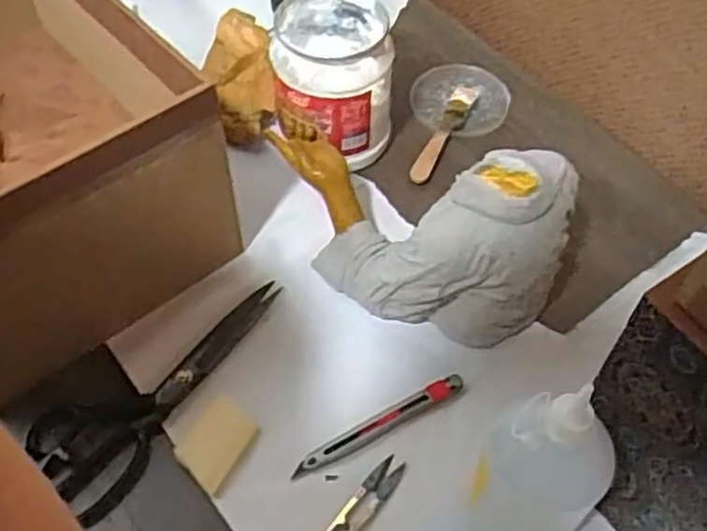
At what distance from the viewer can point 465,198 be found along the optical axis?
0.55 meters

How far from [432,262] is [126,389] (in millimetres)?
263

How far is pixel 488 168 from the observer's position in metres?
0.57

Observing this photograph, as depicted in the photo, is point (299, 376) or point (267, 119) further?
point (267, 119)

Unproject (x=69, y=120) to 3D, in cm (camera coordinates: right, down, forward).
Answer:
(-26.3, -13.5, 69.3)

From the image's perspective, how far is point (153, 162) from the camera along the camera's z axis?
0.52 meters

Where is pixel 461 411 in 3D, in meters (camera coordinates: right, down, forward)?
(0.086, 0.116, 0.593)

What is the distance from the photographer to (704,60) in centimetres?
68.4

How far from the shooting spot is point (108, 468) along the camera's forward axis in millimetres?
564

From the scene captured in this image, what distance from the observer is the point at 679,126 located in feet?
2.40

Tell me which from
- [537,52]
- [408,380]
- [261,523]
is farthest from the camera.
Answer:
[537,52]

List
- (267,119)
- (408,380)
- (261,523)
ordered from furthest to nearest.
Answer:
1. (267,119)
2. (408,380)
3. (261,523)

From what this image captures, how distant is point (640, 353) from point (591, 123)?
1.425ft

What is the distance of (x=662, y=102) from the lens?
73.3 centimetres

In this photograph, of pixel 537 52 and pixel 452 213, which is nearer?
pixel 452 213

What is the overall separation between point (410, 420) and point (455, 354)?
0.234 ft

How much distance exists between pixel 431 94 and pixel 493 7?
14.9cm

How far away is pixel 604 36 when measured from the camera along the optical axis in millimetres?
781

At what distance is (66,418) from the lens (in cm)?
57.7

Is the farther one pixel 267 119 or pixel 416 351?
pixel 267 119

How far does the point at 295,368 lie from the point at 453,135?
0.30 m

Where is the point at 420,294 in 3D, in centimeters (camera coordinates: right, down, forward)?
(5.3, 2.3, 59.0)

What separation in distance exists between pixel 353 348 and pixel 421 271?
10.2 cm
